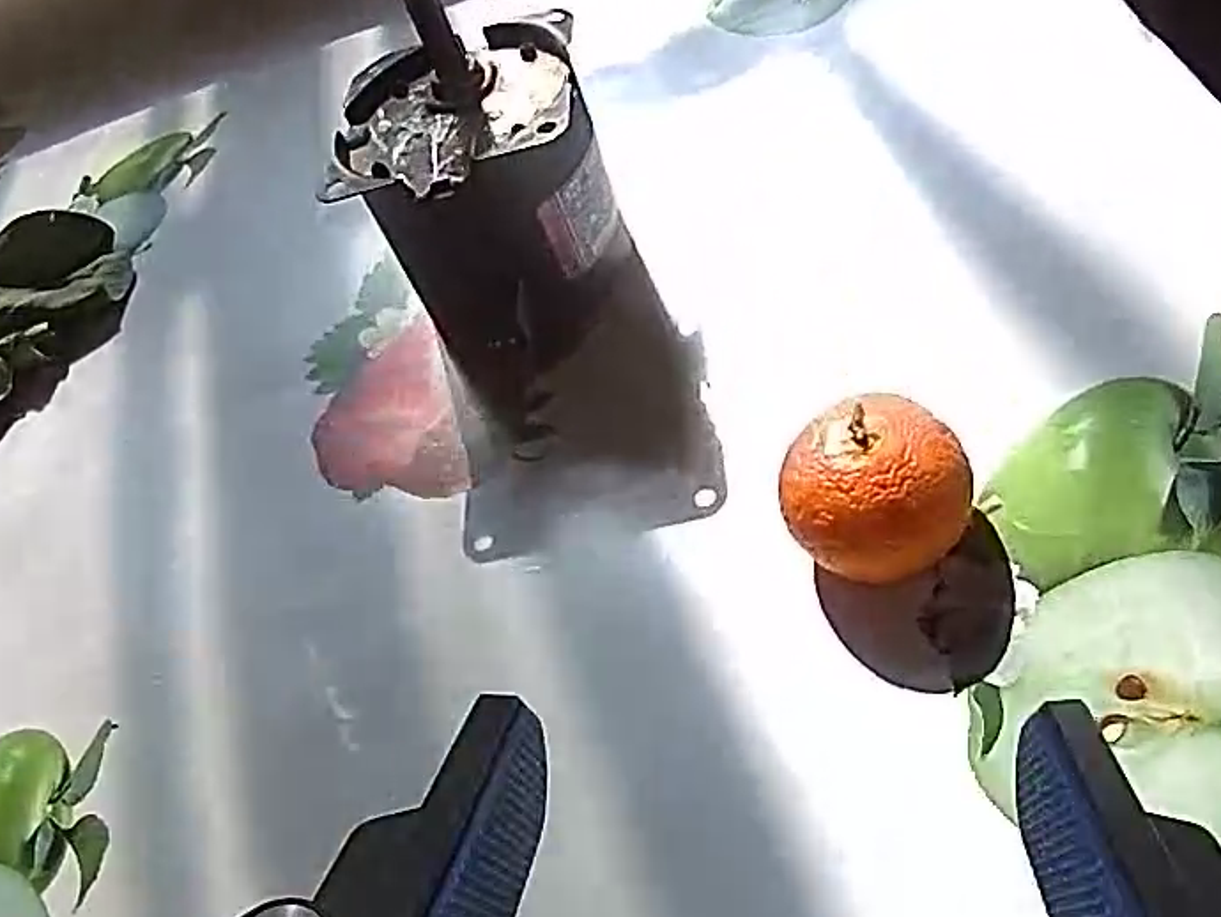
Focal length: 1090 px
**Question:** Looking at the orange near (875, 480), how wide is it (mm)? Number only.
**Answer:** 34

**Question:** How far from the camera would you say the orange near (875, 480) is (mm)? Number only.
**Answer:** 188

